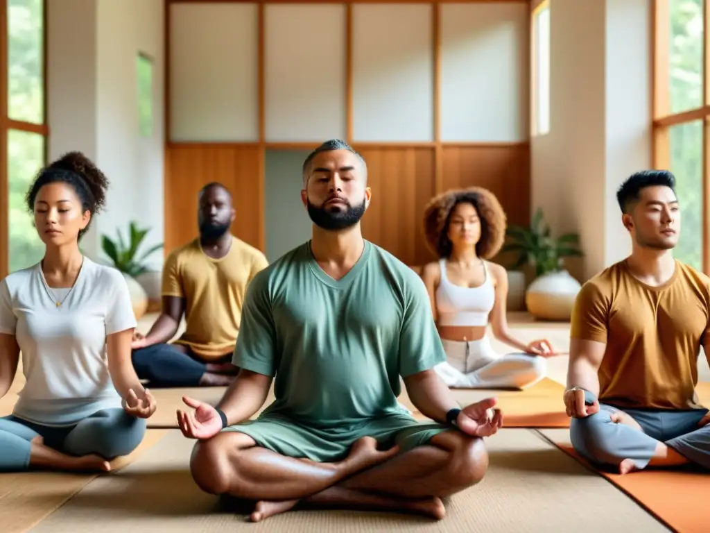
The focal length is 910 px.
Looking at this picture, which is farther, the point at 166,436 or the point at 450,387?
the point at 450,387

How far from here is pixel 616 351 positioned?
300 centimetres

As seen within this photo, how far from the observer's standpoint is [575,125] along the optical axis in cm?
878

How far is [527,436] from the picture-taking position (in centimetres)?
341

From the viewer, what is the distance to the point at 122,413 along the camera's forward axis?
2832mm

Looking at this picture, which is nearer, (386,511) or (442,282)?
(386,511)

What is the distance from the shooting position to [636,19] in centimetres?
771

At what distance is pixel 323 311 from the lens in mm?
2531

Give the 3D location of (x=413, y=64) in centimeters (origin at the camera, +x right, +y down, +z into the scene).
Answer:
(69, -238, 1070)

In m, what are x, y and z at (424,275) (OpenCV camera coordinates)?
(0.35, 0.04, 4.59)

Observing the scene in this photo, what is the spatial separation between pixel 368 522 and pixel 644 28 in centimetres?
648

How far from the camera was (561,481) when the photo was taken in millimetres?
2730

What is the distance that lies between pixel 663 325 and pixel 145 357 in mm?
2603

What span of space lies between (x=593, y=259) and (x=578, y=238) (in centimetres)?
54

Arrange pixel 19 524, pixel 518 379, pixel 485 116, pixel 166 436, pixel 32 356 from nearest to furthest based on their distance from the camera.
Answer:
pixel 19 524 → pixel 32 356 → pixel 166 436 → pixel 518 379 → pixel 485 116

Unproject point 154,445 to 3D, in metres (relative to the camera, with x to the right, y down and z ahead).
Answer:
(-0.71, 0.64, 3.22)

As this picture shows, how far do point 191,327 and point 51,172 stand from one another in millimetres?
1943

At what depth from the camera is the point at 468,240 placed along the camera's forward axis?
4555 millimetres

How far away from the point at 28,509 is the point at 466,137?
28.9 feet

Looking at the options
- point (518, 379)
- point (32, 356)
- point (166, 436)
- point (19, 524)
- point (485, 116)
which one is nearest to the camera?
point (19, 524)

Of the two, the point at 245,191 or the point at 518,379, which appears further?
the point at 245,191

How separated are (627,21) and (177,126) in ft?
17.6

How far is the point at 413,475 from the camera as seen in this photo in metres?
2.38
